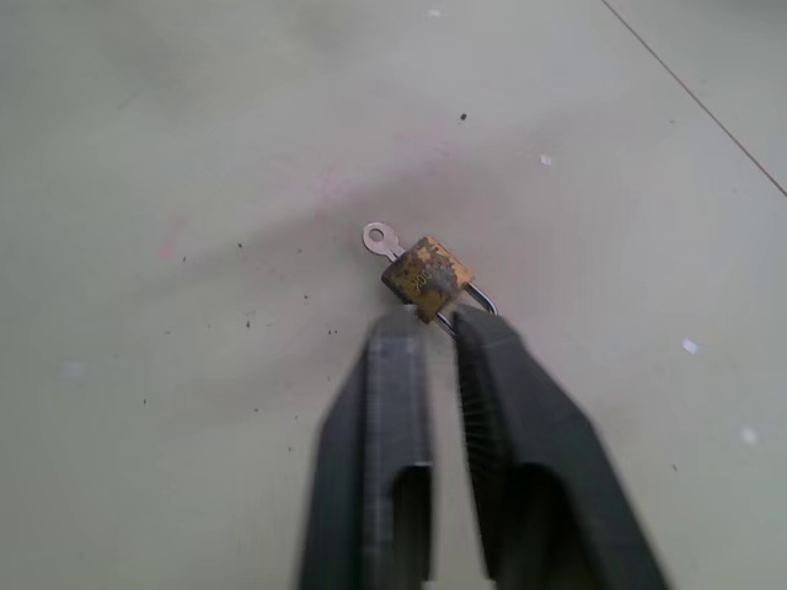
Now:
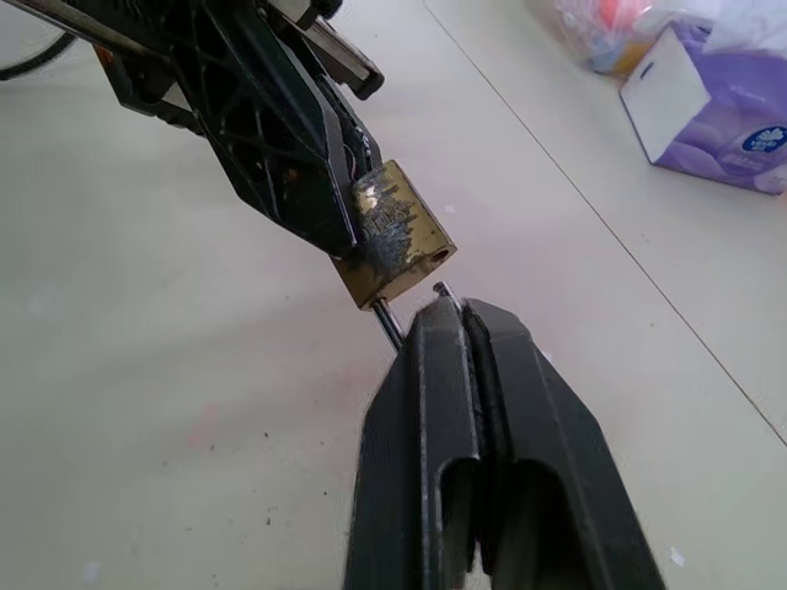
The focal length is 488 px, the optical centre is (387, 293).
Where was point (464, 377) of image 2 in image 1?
on the gripper
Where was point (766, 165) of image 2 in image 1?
out of view
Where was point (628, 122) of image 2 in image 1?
out of view
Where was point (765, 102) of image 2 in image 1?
out of view
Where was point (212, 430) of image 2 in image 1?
[180, 218]
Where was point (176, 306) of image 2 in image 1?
[136, 106]
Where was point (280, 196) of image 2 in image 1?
moved
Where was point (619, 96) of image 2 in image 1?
out of view
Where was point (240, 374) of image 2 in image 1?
[206, 166]
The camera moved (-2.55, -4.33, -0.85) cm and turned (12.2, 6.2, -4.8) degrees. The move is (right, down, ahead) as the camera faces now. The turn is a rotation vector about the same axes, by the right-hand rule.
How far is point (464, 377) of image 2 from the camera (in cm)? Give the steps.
Same point in image 1: it moves with the camera, so can't triangulate
Estimated depth ≈ 6.9 cm
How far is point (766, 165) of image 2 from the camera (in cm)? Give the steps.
Same point in image 1: out of view, so can't triangulate
Estimated depth ≈ 32.7 cm
